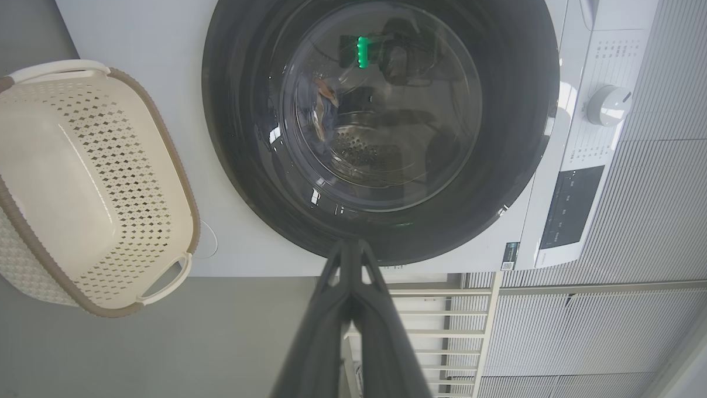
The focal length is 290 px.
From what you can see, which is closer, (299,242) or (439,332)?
(299,242)

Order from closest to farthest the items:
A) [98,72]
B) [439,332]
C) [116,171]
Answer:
[98,72] < [116,171] < [439,332]

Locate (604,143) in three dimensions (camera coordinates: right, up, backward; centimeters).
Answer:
(36.3, 8.1, -38.9)

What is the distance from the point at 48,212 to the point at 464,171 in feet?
1.900

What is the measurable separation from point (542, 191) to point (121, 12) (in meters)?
0.652

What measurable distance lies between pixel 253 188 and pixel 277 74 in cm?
16.7

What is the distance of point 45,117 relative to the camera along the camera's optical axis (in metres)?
0.360

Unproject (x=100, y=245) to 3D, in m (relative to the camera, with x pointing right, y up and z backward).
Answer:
(-0.391, -0.072, -0.429)

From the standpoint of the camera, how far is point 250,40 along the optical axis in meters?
0.346

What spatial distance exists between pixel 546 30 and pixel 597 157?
0.215 metres

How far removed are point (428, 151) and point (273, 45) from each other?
26.2 centimetres

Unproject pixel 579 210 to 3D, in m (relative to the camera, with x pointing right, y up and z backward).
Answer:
(0.365, -0.019, -0.441)

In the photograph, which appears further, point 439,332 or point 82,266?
point 439,332

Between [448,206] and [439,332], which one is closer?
[448,206]

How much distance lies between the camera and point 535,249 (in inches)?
18.73

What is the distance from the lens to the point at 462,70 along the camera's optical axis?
370 millimetres

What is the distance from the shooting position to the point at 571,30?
12.41 inches

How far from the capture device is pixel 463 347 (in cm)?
180.4

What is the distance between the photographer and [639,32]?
1.051ft

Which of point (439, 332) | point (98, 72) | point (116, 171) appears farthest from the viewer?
point (439, 332)

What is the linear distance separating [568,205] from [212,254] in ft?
2.070

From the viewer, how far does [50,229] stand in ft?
1.200

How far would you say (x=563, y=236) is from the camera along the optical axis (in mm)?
466
